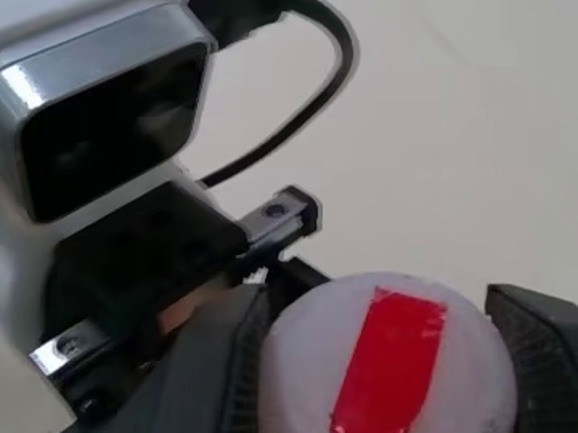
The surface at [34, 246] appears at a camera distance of 0.152m.
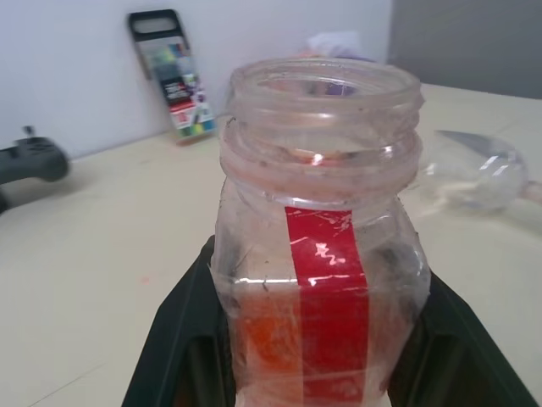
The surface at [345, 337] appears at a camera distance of 0.060m.
